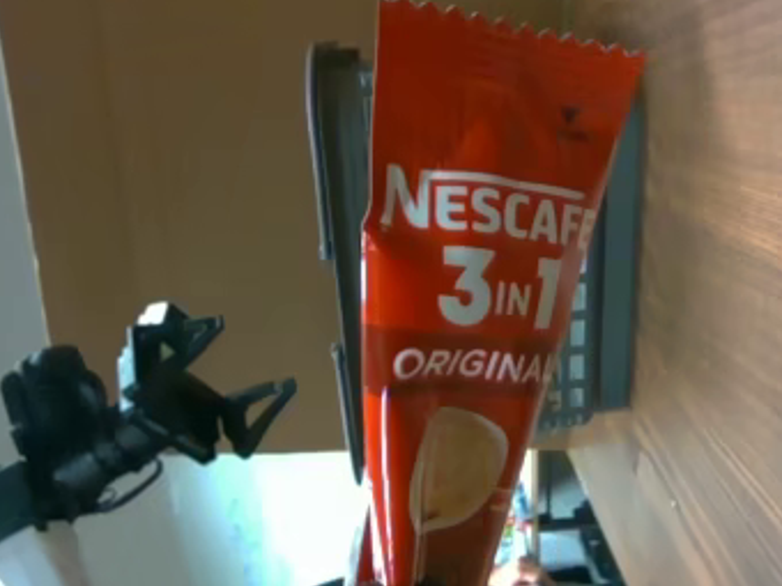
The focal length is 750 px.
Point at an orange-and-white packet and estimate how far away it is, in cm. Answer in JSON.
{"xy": [504, 99], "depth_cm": 8.0}
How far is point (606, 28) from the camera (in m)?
0.727
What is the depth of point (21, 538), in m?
0.591
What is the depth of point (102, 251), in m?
0.923
